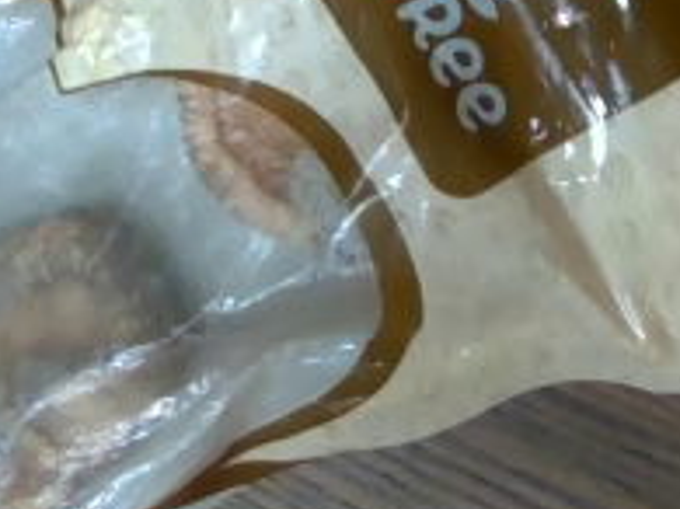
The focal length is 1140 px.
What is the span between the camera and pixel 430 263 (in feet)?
0.583

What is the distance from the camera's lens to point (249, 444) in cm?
19.7

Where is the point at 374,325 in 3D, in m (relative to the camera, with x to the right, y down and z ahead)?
(0.005, 0.011, 0.183)

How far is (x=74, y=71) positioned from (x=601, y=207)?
0.296 feet

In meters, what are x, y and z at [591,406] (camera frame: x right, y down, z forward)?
(0.042, 0.025, 0.195)

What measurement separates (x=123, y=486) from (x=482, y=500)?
6.2 centimetres

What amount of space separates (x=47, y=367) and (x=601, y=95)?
0.103 m

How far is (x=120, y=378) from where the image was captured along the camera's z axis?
0.194 metres

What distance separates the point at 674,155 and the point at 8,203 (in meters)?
0.114

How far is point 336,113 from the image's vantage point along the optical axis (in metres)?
0.173

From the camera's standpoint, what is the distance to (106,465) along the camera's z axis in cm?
19.8

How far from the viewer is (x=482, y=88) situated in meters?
0.169

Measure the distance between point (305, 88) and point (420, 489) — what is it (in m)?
0.076

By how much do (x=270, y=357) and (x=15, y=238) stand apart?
0.051 meters

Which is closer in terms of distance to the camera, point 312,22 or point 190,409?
point 312,22

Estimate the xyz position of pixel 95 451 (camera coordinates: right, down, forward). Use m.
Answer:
(-0.042, 0.033, 0.197)

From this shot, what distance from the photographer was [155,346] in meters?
0.193

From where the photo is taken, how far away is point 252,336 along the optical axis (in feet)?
0.621

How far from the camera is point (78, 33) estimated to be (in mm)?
189
